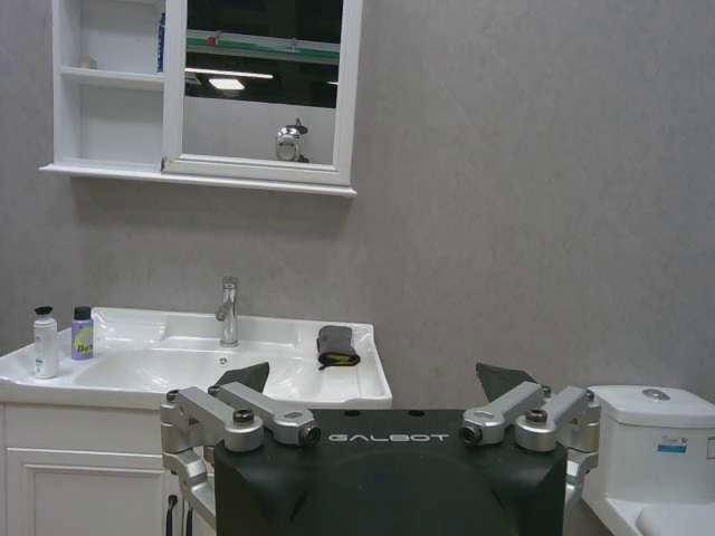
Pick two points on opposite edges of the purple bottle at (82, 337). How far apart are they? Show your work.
Real size: about 12.2 cm
Opposite edges: (82, 306), (82, 359)
Size in pixels = 359 - 306 = 53 px
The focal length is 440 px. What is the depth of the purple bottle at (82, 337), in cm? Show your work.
Depth = focal length * real size / size in pixels = 440 * 12.2 / 53 = 101.3 cm
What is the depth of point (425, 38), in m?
1.12
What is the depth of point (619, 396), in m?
1.22
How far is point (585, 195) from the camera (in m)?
1.26
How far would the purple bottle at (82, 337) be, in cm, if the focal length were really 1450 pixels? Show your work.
Depth = focal length * real size / size in pixels = 1450 * 12.2 / 53 = 333.8 cm
